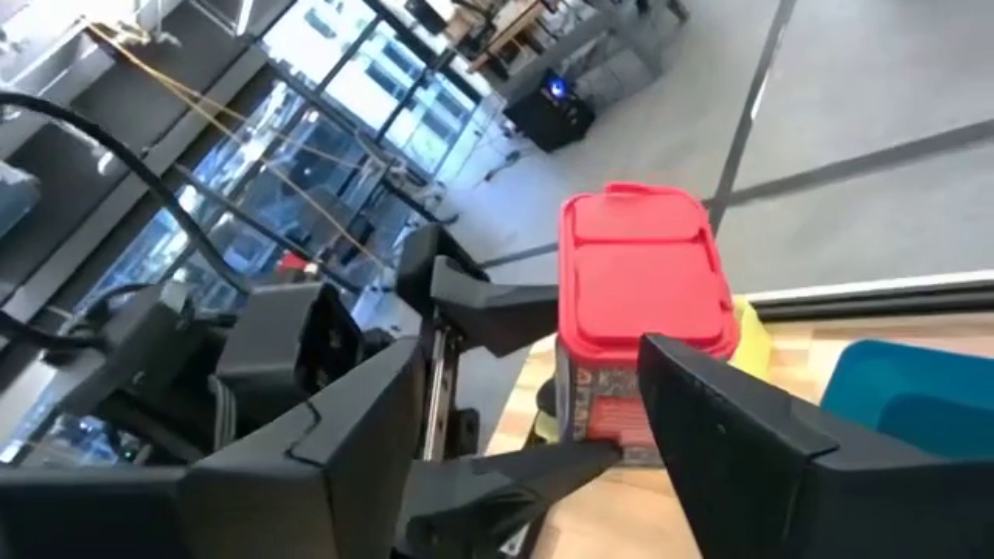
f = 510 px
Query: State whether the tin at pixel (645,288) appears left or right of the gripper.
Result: Right
